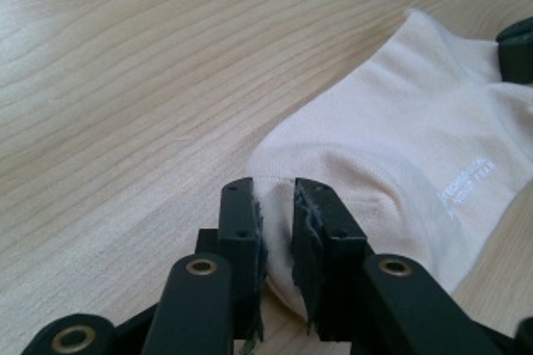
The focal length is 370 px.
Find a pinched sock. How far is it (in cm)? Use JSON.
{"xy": [427, 139], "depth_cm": 14.8}
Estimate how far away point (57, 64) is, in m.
0.13
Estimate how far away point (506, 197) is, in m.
0.15
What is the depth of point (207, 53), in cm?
15.2
